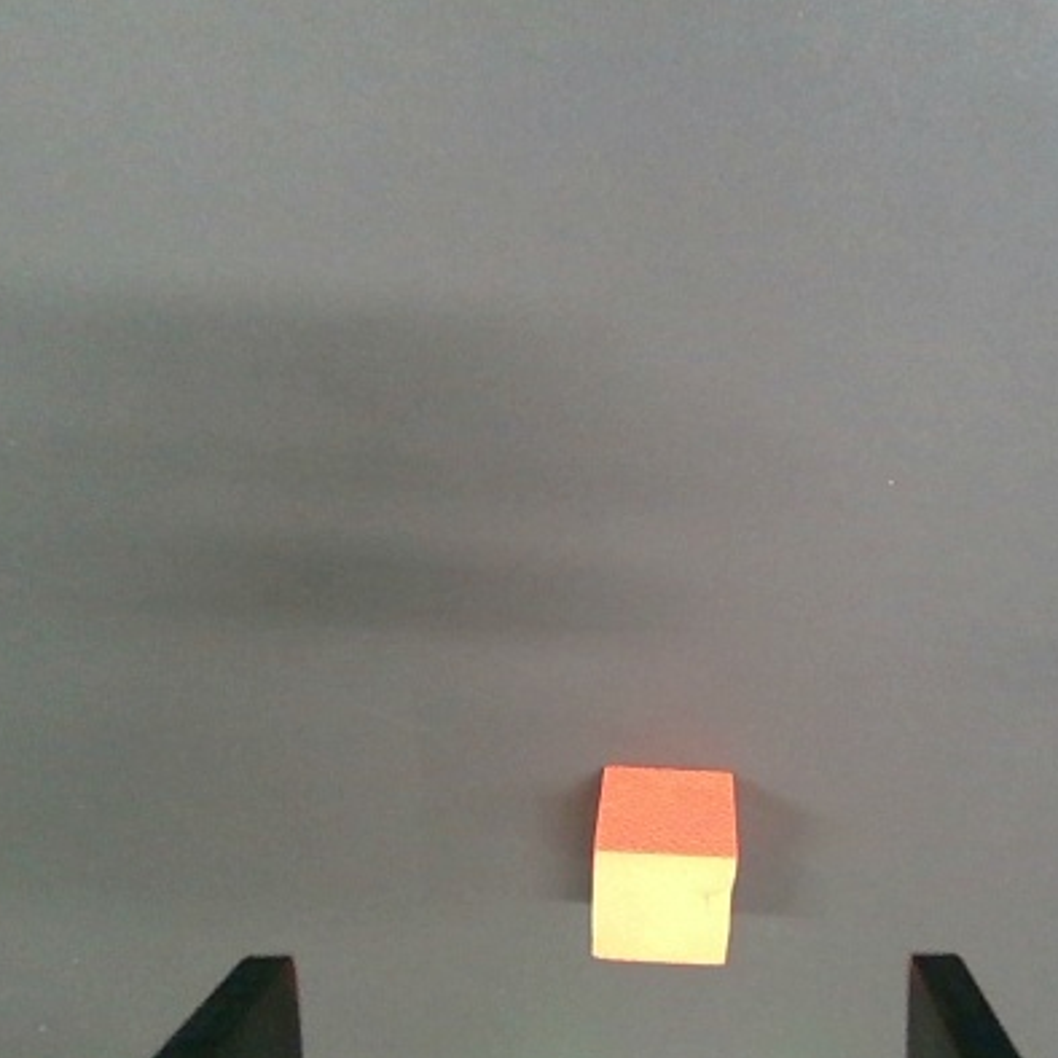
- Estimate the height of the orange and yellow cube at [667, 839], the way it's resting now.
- 5.9 cm.
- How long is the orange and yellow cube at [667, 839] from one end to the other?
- 8.5 cm.
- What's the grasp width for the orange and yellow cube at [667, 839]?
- 6.0 cm.
